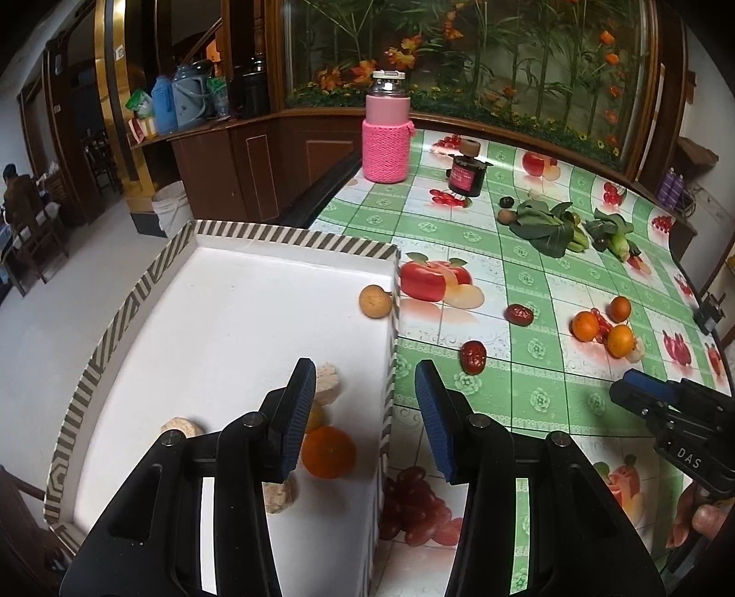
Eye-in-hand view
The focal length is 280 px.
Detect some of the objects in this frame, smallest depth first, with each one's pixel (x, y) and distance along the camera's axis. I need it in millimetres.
red date: [448, 534], 126 mm
red date: [418, 536], 127 mm
red date: [389, 527], 132 mm
red date: [411, 516], 137 mm
red date: [473, 354], 204 mm
red date: [517, 314], 236 mm
green leafy vegetable: [554, 245], 323 mm
pink thermos bottle: [387, 129], 364 mm
dark glass jar: [466, 176], 397 mm
white trash bin: [170, 204], 1353 mm

